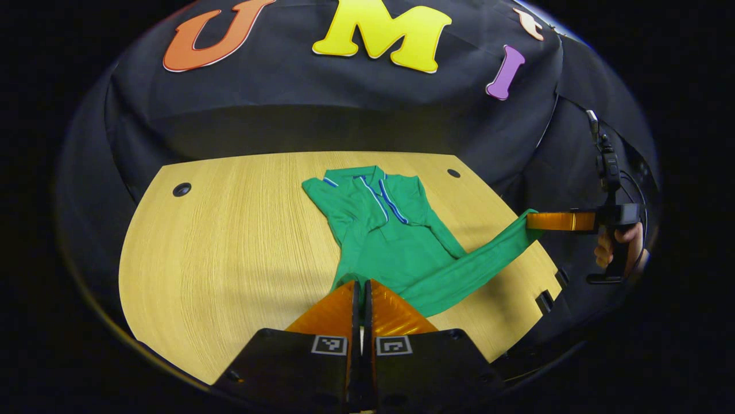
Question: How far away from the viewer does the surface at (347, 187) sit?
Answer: The depth of the surface at (347, 187) is 0.422 metres.

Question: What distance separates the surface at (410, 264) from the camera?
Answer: Along the camera's viewing axis, the surface at (410, 264) is 0.313 metres out.

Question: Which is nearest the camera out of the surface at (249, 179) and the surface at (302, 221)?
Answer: Of the surface at (249, 179) and the surface at (302, 221), the shallower in depth is the surface at (302, 221).

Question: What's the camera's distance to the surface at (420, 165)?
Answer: The distance from the camera to the surface at (420, 165) is 0.562 metres.

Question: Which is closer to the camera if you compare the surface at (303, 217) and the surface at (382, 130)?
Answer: Measured from the camera, the closer of the surface at (303, 217) and the surface at (382, 130) is the surface at (303, 217).

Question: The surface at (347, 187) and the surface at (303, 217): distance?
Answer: In the real scene, the surface at (347, 187) and the surface at (303, 217) are separated by 0.131 metres, point to point.

